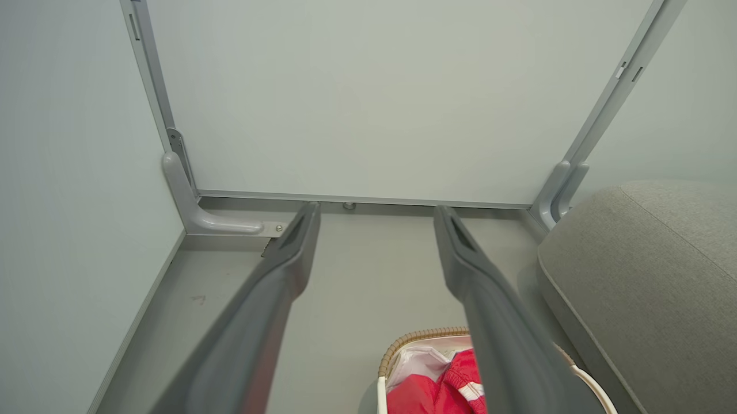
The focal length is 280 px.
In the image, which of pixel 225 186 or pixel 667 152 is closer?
pixel 225 186

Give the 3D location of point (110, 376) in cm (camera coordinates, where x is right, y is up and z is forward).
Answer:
(-36.0, -25.1, 36.1)

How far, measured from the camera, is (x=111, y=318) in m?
0.37

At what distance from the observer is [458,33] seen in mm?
538

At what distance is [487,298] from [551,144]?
2.673 ft

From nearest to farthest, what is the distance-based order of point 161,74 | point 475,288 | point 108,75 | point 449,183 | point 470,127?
point 475,288
point 108,75
point 161,74
point 470,127
point 449,183

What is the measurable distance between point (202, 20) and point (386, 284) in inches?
24.78

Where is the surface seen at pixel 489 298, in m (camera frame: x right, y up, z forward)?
(0.029, -0.025, 0.068)

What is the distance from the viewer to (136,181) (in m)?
0.41

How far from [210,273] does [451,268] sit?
65.3 cm

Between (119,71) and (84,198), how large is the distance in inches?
6.93

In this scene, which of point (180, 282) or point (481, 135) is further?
point (481, 135)

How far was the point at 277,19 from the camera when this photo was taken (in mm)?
485

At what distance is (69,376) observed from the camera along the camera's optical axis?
29.1 centimetres

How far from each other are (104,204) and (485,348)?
1.533 ft

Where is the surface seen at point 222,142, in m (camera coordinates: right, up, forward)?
(-0.324, 0.120, 0.611)

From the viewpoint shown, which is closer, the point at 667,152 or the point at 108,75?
the point at 108,75

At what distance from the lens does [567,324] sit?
1.768ft

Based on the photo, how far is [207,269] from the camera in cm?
60.6

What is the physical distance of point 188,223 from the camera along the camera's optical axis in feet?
1.85

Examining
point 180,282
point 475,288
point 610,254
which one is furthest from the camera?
point 180,282

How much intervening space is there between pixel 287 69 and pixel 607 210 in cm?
64.5

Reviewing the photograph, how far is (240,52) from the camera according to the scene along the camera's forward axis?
0.51m
